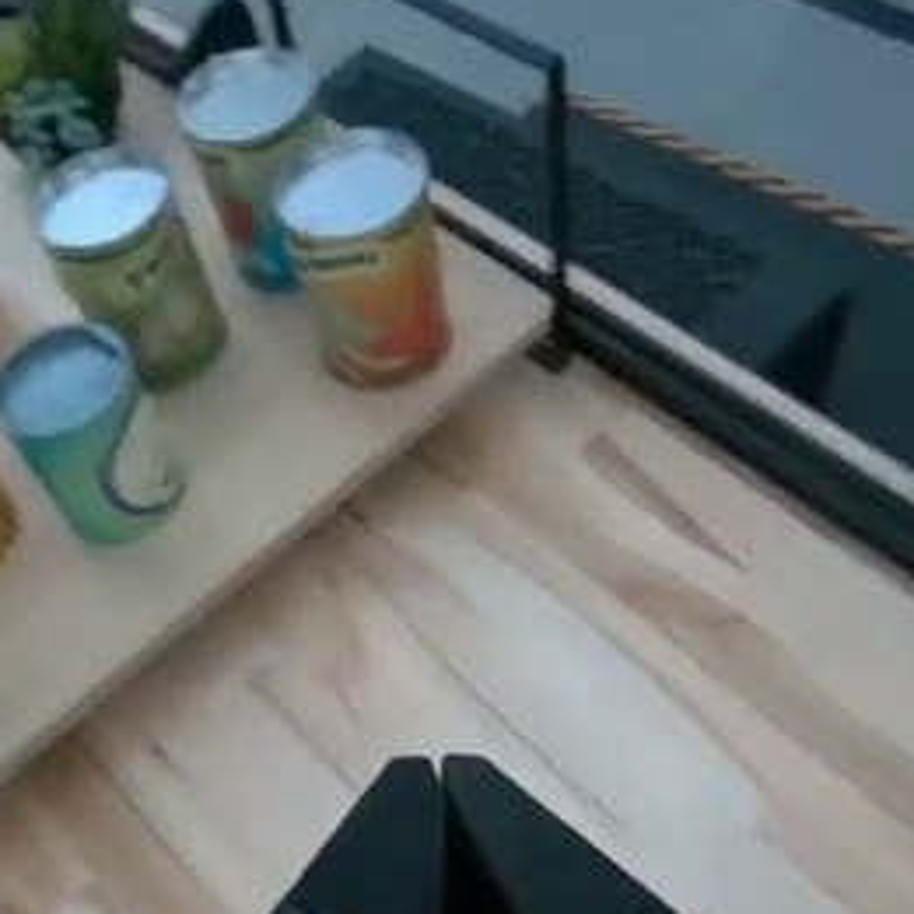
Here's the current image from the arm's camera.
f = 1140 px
Which way in the image, up or down, should the robot move the green-labelled can near [78, 418] to put it at the blue-topped can near [250, 117]?
A) up B) down
A) up
To reach the green-labelled can near [78, 418], which way would the blue-topped can near [250, 117] need to slide across the image, right or left?
A) right B) left
B) left
Given a 40 mm finger opening, is the green-labelled can near [78, 418] narrow enough?
A) Yes B) No
B) No
